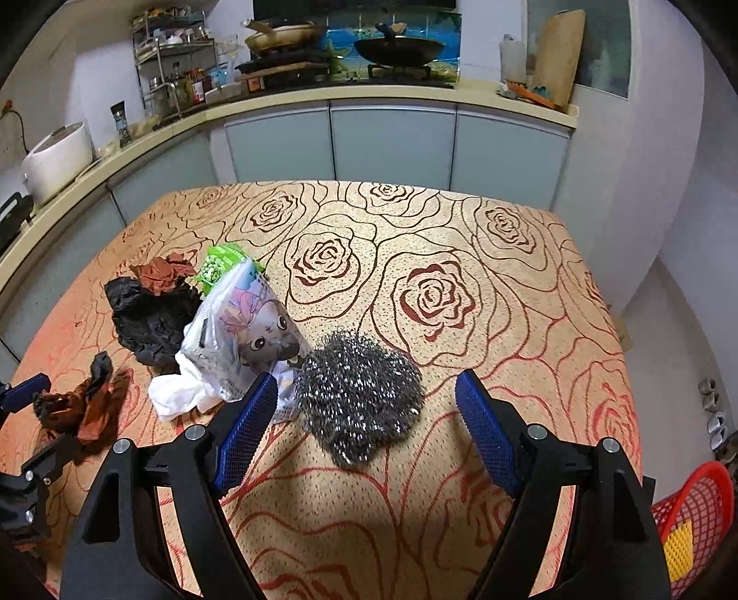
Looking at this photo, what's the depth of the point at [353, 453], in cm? 11.1 cm
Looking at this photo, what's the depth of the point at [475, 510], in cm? 10.4 cm
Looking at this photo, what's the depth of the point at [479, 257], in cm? 23.2 cm
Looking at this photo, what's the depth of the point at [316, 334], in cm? 18.2 cm
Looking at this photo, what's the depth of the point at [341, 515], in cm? 10.7 cm
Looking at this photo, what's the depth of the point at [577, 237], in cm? 65.8 cm
